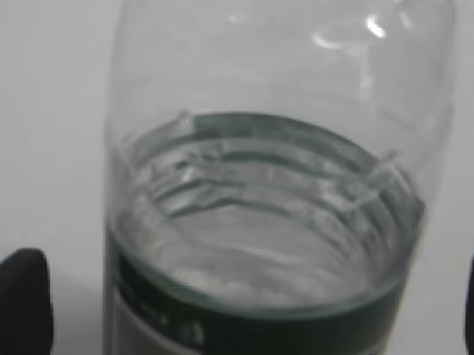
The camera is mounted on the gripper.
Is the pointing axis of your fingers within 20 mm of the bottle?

No

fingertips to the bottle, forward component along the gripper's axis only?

Approximately 222 mm

